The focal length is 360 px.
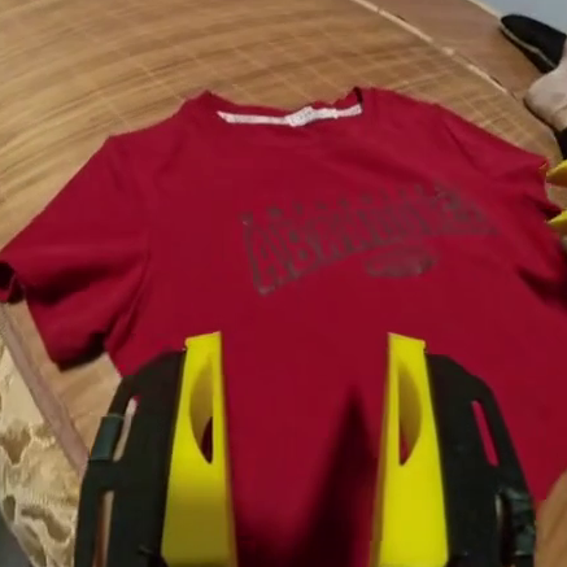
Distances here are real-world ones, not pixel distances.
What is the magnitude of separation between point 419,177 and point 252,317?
25.1 centimetres

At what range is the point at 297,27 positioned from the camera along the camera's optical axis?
56.0 centimetres

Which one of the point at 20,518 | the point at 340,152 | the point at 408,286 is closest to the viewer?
the point at 20,518

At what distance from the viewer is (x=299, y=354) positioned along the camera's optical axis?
25.4cm

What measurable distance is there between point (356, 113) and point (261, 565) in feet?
1.499

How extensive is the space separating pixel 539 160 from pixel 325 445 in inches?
19.72

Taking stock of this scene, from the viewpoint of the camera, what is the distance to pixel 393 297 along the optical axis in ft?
0.967

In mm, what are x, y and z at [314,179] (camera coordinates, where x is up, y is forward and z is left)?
(101, 349, -29)

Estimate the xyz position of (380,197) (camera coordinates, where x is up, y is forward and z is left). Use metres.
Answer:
(0.086, 0.352, -0.095)

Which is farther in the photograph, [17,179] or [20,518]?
[17,179]

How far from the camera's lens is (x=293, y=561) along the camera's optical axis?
0.587ft

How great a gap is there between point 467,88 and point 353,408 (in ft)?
1.955

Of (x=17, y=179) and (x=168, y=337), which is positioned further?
(x=17, y=179)

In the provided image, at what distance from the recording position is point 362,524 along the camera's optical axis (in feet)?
0.643

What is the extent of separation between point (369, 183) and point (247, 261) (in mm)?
159

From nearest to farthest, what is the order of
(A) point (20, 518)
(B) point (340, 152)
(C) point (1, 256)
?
(A) point (20, 518) < (C) point (1, 256) < (B) point (340, 152)

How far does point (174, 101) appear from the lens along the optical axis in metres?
0.395

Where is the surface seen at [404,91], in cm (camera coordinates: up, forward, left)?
(29.0, 49.4, -17.2)

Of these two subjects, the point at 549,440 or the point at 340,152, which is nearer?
the point at 549,440

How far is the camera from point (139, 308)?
24.5 centimetres

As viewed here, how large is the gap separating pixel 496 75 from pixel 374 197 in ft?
1.875

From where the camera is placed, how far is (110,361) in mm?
229

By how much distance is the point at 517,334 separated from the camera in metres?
0.299
